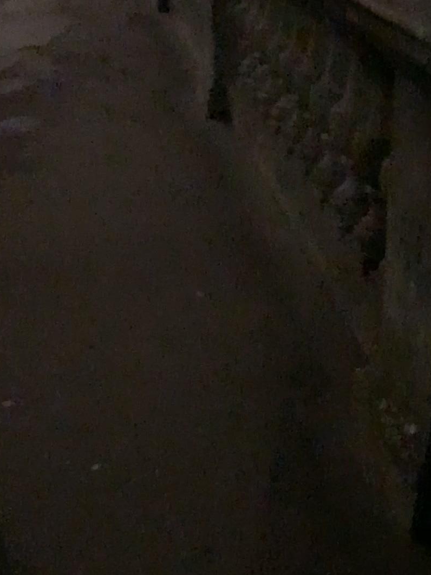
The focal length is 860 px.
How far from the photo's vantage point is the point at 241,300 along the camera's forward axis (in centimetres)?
285

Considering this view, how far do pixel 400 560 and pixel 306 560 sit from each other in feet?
0.64

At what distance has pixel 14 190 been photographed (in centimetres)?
392

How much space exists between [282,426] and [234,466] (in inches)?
7.7

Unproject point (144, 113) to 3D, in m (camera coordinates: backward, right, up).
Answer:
(-4.91, -0.40, 0.99)

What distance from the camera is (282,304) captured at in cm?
281

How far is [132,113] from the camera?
4.94m

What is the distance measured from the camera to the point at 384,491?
1953 mm

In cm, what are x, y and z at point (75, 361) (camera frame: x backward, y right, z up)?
(-258, -41, -22)

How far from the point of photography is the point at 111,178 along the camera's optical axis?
396 cm

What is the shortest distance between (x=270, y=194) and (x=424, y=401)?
1.86 meters

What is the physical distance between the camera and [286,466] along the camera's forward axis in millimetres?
2098

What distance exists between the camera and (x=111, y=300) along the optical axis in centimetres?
291

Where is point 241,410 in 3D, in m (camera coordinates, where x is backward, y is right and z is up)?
(-2.31, 0.07, -0.33)

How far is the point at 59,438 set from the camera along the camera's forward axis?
2.25 meters
